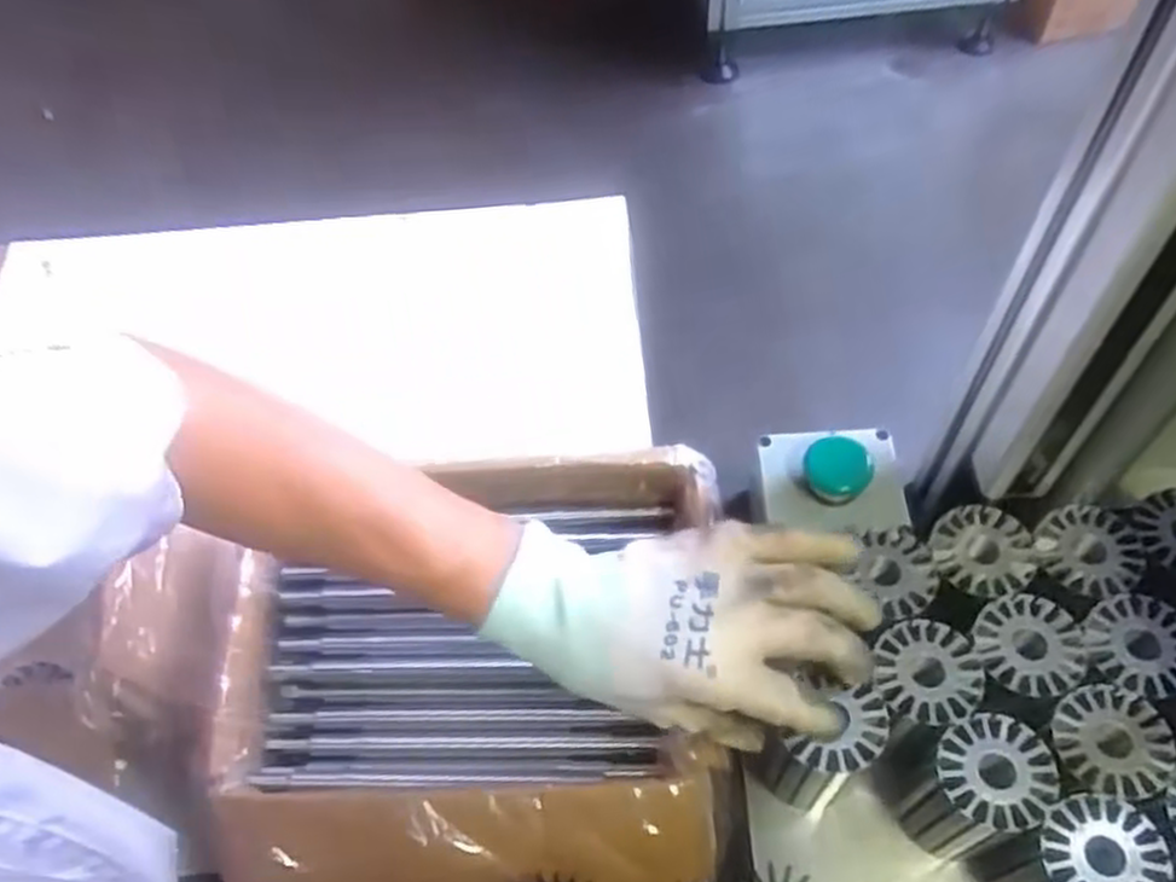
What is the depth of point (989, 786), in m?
0.422
